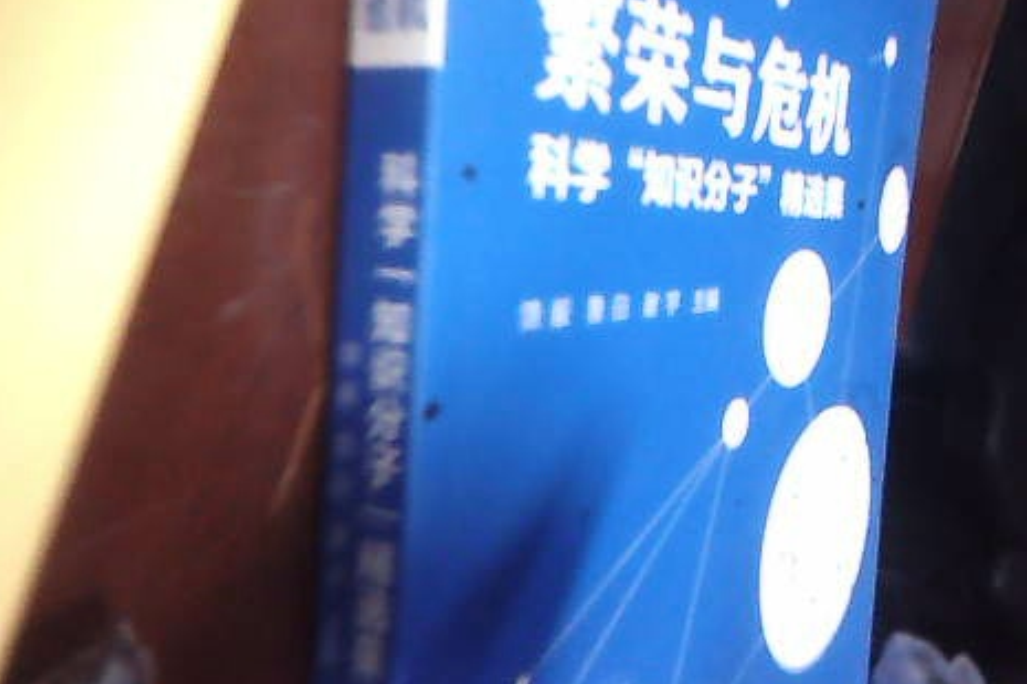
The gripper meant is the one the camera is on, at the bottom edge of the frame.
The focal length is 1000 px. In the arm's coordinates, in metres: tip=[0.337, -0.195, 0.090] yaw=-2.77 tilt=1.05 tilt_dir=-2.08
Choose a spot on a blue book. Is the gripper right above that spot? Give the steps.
Blue book: pixel (634, 314)
Going straight down, the gripper lands at: (235, 596)
Gap right in the picture ~ 0.051 m
Gap up in the picture ~ 0.036 m
Picture right, in the arm's axes = (cos(yaw), sin(yaw)) = (cos(-2.77), sin(-2.77)) = (-0.932, -0.363)
Picture up, in the arm's axes = (-sin(yaw), cos(yaw)) = (0.363, -0.932)
Move = gap right * picture right + gap up * picture up = 0.051 * (-0.932, -0.363) + 0.036 * (0.363, -0.932) = (-0.034, -0.052) m
Goal = tip + move = (0.337, -0.195) + (-0.034, -0.052) = (0.303, -0.247) m
Distance to move = sqrt((-0.034)**2 + (-0.052)**2) = 0.062 m
Lined up (within 0.02 m)? 0.062 >= 0.02, so no
